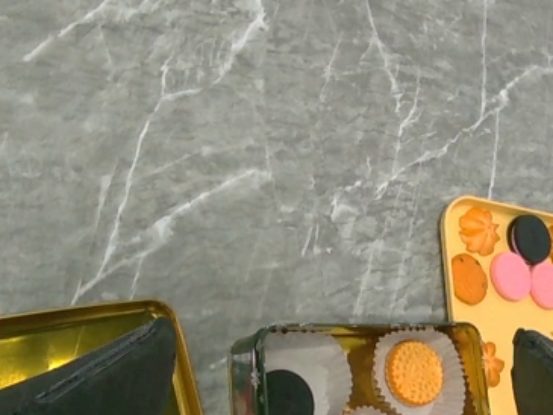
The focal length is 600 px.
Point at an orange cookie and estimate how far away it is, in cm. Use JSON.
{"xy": [468, 276], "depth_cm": 50.1}
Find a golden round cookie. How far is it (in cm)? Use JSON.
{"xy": [415, 371], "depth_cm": 43.4}
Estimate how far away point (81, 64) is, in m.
0.379
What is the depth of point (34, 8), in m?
0.372
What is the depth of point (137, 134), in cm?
38.7
